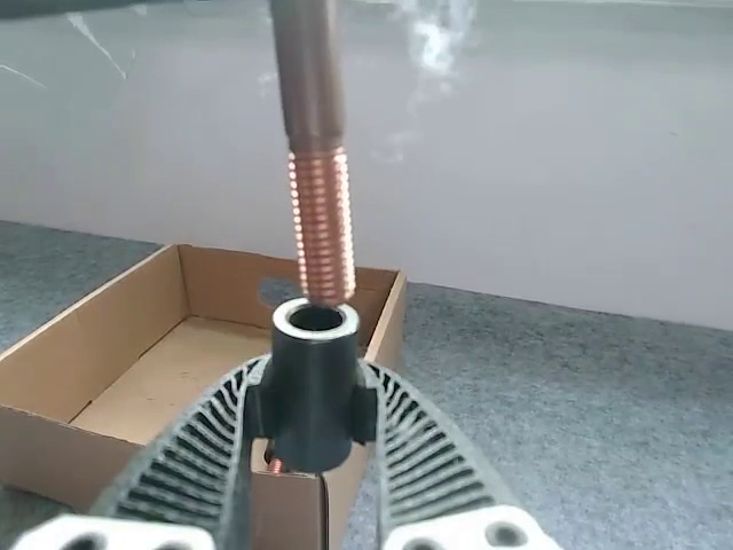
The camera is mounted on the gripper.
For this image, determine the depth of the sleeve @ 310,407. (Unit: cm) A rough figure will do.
That's 11 centimetres.
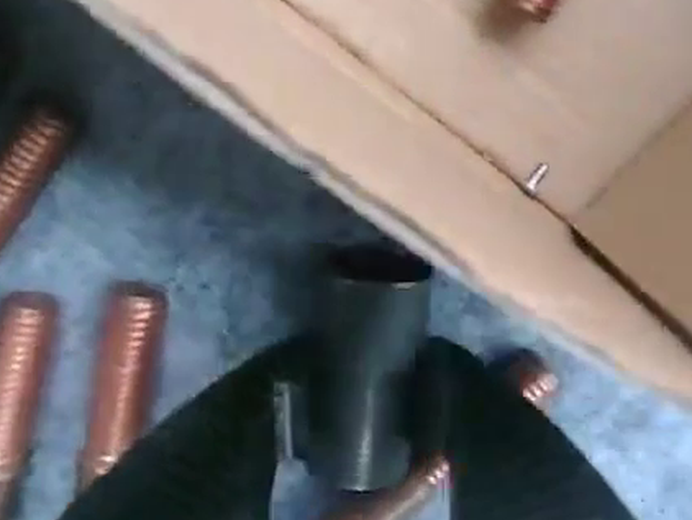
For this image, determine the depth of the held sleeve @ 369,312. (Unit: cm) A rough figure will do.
That's 11 centimetres.
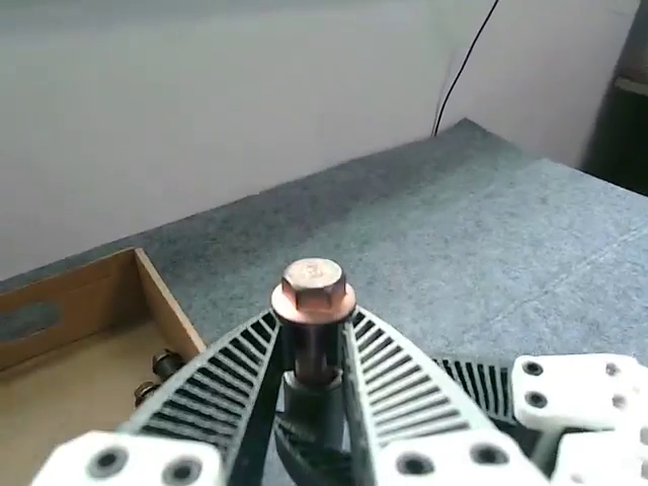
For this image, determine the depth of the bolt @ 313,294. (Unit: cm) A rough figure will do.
That's 11 centimetres.
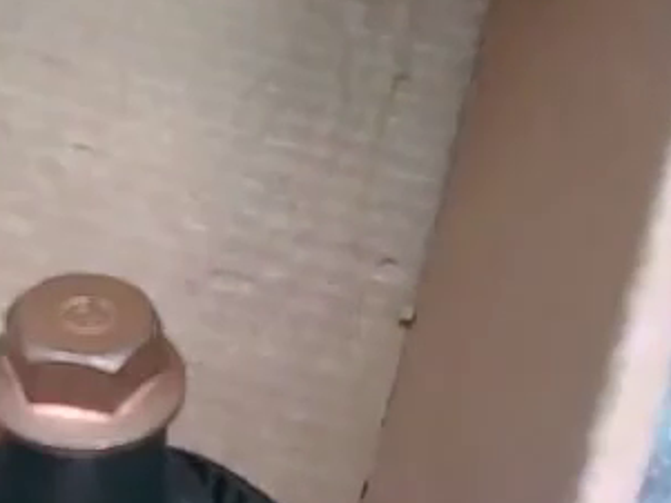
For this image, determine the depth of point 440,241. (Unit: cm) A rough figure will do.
That's 15 centimetres.
